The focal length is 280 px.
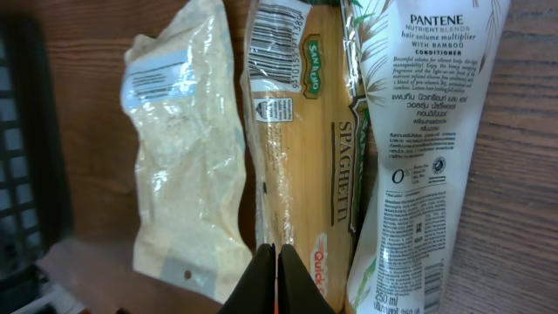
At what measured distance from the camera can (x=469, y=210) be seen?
153 mm

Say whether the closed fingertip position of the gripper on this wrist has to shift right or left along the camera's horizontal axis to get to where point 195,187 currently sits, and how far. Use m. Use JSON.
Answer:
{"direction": "left", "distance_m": 0.063}

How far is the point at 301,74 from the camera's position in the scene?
13.2cm

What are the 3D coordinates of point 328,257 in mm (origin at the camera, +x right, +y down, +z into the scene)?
(28, 56, 154)

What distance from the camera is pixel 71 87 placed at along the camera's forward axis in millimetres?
354

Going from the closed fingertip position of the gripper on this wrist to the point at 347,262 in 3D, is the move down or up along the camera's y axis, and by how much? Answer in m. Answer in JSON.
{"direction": "down", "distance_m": 0.025}

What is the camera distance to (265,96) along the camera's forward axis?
0.445ft

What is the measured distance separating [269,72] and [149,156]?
0.156 m

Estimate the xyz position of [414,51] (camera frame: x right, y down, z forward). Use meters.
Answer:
(0.057, -0.043, 0.115)

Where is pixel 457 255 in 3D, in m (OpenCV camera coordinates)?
(0.104, 0.057, 0.160)

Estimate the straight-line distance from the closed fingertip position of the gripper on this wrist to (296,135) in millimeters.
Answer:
64

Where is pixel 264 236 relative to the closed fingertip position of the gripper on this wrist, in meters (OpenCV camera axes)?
(-0.007, 0.016, 0.083)

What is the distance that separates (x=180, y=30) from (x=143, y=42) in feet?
0.173

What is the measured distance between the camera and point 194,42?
20.6 centimetres

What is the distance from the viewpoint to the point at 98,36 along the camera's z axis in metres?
0.300

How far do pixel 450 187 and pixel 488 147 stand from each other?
0.116 ft

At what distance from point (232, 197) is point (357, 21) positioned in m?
0.138

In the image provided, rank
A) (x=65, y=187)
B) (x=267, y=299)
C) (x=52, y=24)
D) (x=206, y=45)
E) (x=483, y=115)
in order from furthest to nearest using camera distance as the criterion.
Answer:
(x=65, y=187), (x=52, y=24), (x=206, y=45), (x=483, y=115), (x=267, y=299)

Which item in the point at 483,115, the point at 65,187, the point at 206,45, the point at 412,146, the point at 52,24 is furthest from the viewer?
the point at 65,187

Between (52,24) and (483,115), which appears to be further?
(52,24)

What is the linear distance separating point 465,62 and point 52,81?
465mm

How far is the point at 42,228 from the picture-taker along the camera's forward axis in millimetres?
410

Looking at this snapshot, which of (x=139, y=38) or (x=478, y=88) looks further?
(x=139, y=38)

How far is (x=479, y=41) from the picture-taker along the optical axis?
4.66 inches

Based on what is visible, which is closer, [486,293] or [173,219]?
[486,293]

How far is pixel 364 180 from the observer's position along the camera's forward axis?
17.4 centimetres
